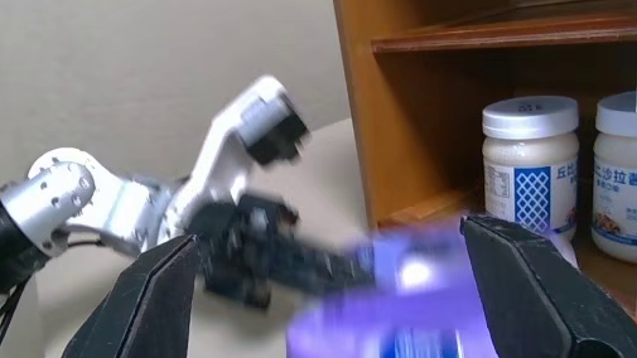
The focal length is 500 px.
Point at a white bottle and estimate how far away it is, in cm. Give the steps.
Position in the image: (530, 144)
Edges: (485, 168), (575, 168)
Size in pixels = 575 - 485 = 90 px
Actual size ≈ 5.2 cm
Depth = focal length * actual size / size in pixels = 500 * 5.2 / 90 = 28.9 cm
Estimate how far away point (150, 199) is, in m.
0.32
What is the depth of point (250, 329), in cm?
30.5
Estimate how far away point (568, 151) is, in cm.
28.6
